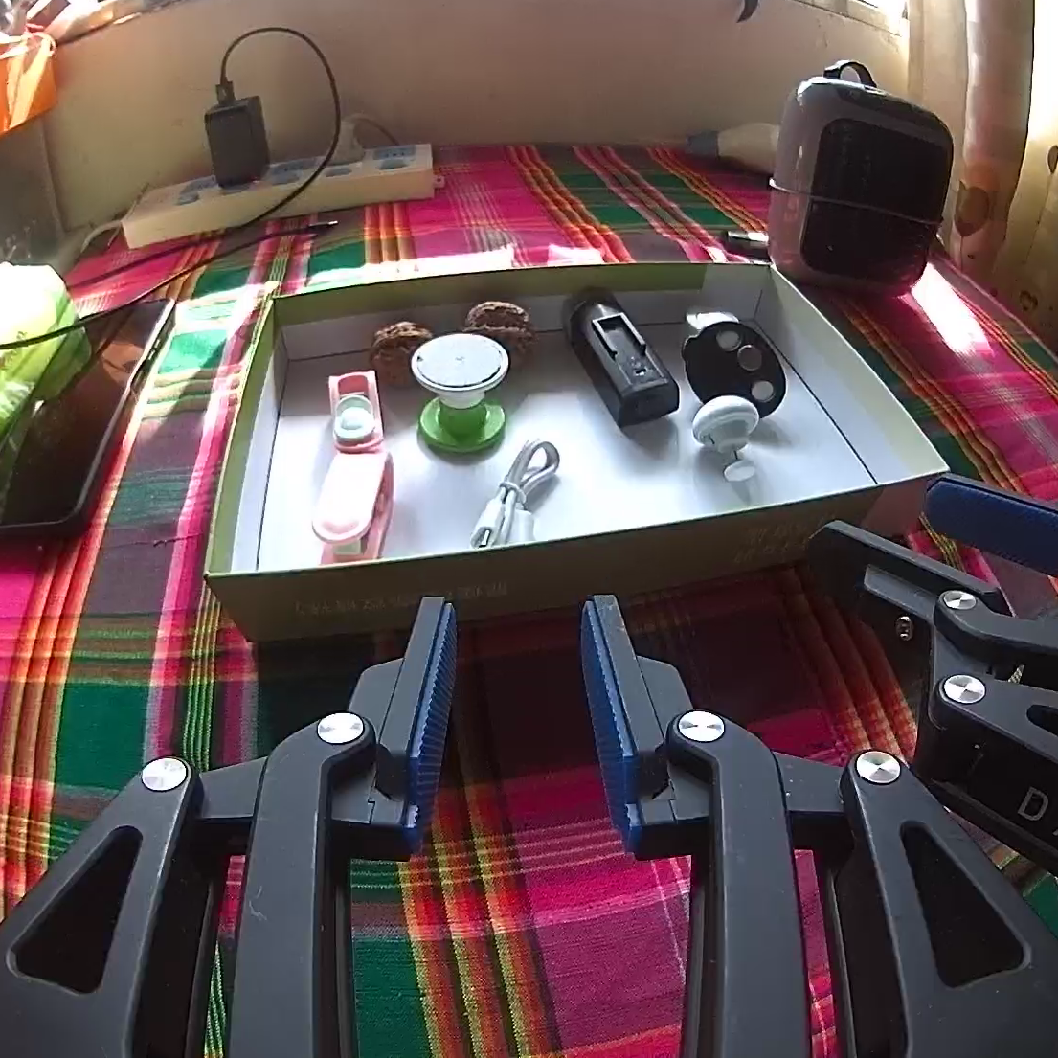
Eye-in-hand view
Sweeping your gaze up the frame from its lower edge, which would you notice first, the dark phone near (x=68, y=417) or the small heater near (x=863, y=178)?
the dark phone

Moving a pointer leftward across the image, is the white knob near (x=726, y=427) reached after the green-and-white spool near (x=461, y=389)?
no

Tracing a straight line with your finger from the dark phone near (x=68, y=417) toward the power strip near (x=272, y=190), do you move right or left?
right

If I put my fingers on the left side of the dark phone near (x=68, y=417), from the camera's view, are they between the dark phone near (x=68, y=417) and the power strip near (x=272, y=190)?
no

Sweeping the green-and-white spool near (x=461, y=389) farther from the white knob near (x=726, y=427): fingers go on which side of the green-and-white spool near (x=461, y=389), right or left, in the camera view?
right

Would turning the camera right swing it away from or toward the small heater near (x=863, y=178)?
toward

